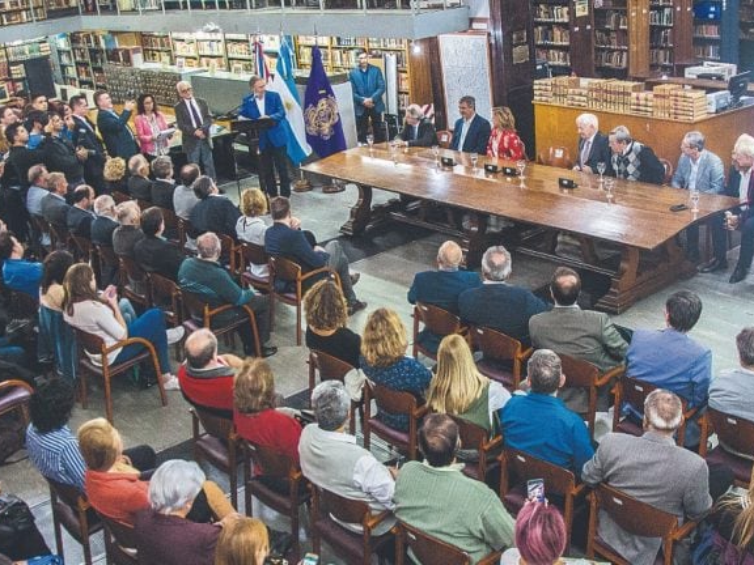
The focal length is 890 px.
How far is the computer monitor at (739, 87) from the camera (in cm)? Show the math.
Endpoints: (742, 72), (732, 106)
True size ~ 37.1 cm
Size in pixels = sqrt((742 - 732)**2 + (106 - 72)**2) = 35 px
Depth = focal length * true size / size in pixels = 890 * 37.1 / 35 = 943.4 cm
